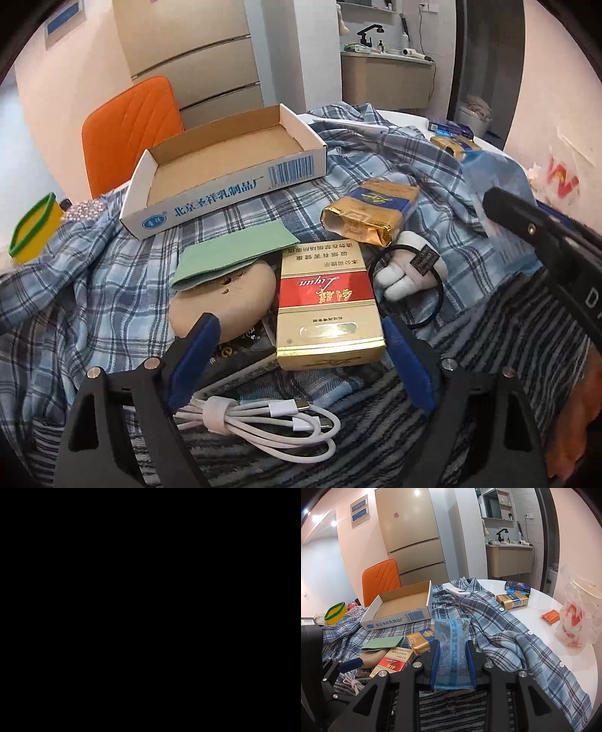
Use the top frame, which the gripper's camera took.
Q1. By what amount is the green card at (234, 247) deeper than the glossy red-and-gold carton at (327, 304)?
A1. about 4.8 cm

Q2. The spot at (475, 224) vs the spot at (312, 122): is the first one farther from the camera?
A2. no

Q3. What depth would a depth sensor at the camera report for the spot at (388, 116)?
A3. about 39.8 cm

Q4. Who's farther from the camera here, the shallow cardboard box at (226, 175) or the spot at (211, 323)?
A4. the shallow cardboard box at (226, 175)

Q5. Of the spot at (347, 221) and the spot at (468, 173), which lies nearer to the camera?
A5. the spot at (468, 173)

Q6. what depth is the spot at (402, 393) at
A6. about 9.2 cm

